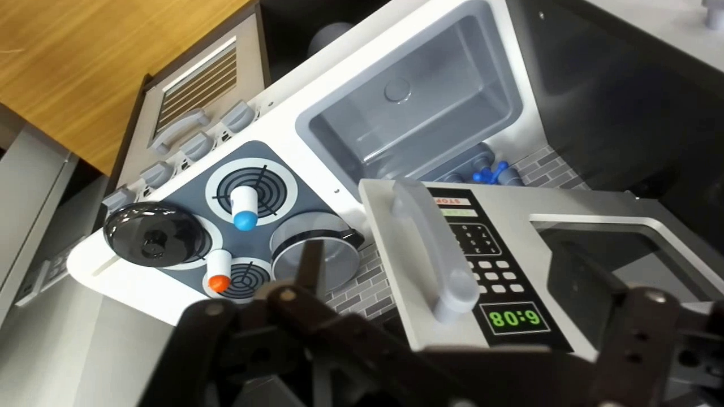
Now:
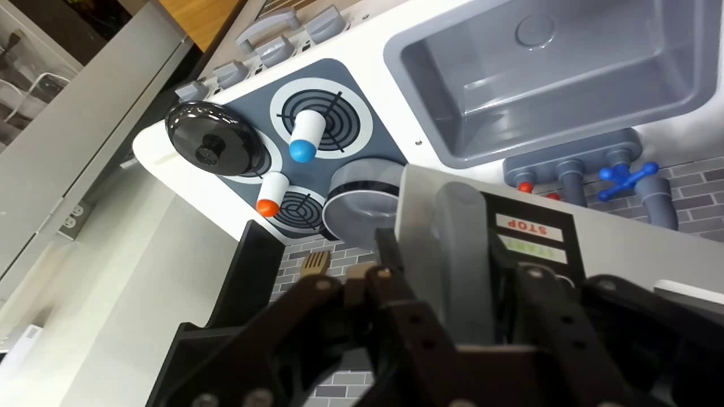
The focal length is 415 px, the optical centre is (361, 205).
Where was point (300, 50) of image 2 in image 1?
[219, 140]
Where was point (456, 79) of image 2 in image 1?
[351, 136]
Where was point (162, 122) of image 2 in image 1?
[99, 231]
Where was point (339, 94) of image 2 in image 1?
[265, 167]
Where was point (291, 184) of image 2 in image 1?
[233, 257]
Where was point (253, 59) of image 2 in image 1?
[173, 156]
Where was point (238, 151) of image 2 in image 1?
[176, 240]
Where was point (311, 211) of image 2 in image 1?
[256, 277]
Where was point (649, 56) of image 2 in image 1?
[476, 92]
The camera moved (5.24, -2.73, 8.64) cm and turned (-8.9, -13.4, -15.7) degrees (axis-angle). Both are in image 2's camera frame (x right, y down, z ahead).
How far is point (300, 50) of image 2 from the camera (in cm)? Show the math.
Same point in image 1: (219, 140)
Lens distortion: small
With the camera's turn undone = (219, 140) rotated by (8.9, 13.4, 15.7) degrees = (348, 54)
Parallax in x = 348 - 300 = 48 px
Pixels from centre = 348 - 361 = -13 px
Depth = (focal length × move right - pixels from centre × move ahead) / parallax = (415 × 5.24 - (-13) × 8.64) / 48 = (2174.6 - (-112.32)) / 48 = 2286.92 / 48 = 47.6 cm
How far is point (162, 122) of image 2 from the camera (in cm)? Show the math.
Same point in image 1: (99, 231)
Lens distortion: small
With the camera's turn undone = (99, 231) rotated by (8.9, 13.4, 15.7) degrees = (226, 115)
Parallax in x = 226 - 162 = 64 px
Pixels from centre = 226 - 361 = -135 px
Depth = (focal length × move right - pixels from centre × move ahead) / parallax = (415 × 5.24 - (-135) × 8.64) / 64 = (2174.6 - (-1166.4)) / 64 = 3341 / 64 = 52.2 cm
